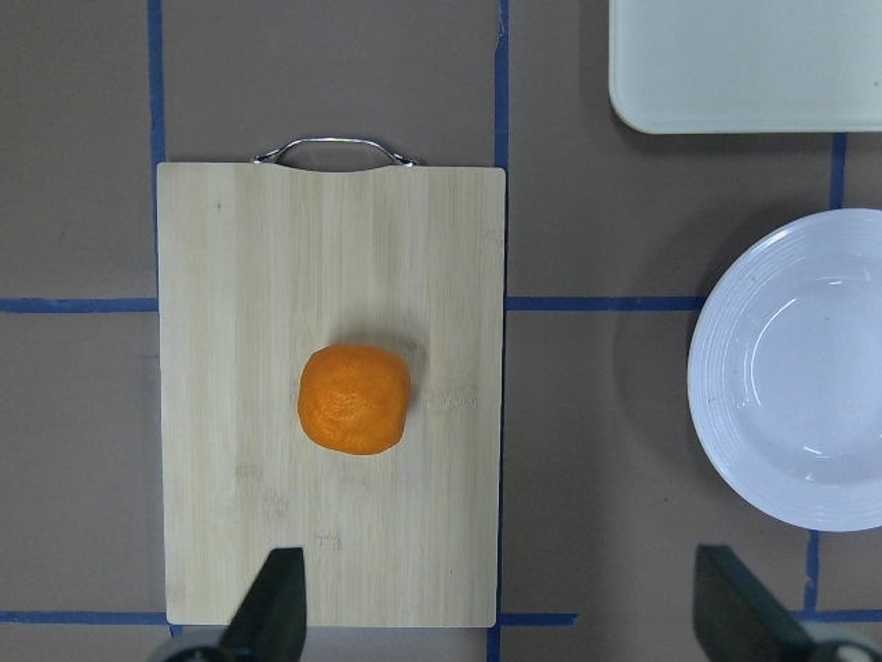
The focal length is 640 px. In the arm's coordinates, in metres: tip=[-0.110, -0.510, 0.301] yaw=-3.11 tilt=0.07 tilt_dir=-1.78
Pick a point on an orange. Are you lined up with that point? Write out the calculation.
Orange: pixel (353, 396)
Where the gripper would land: (459, 394)
Error right in the picture ≈ -0.066 m
Error up in the picture ≈ 0.011 m
Picture right, in the arm's axes = (cos(yaw), sin(yaw)) = (cos(-3.11), sin(-3.11)) = (-1.000, -0.032)
Picture up, in the arm's axes = (-sin(yaw), cos(yaw)) = (0.032, -1.000)
Move = error right × picture right + error up × picture up = -0.066 × (-1.000, -0.032) + 0.011 × (0.032, -1.000) = (0.066, -0.009) m
Goal = tip + move = (-0.110, -0.510) + (0.066, -0.009) = (-0.044, -0.519) m
Length of the move = √(0.066² + (-0.009)²) = 0.067 m
Lined up (within 0.02 m)? 0.067 ≥ 0.02, so no
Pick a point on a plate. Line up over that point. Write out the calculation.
Plate: pixel (786, 352)
Where the gripper would land: (459, 394)
Error right in the picture ≈ 0.236 m
Error up in the picture ≈ 0.026 m
Picture right, in the arm's axes = (cos(yaw), sin(yaw)) = (cos(-3.11), sin(-3.11)) = (-1.000, -0.032)
Picture up, in the arm's axes = (-sin(yaw), cos(yaw)) = (0.032, -1.000)
Move = error right × picture right + error up × picture up = 0.236 × (-1.000, -0.032) + 0.026 × (0.032, -1.000) = (-0.235, -0.034) m
Goal = tip + move = (-0.110, -0.510) + (-0.235, -0.034) = (-0.345, -0.544) m
Length of the move = √((-0.235)² + (-0.034)²) = 0.237 m
Lined up before moving (within 0.02 m)? 0.237 ≥ 0.02, so no
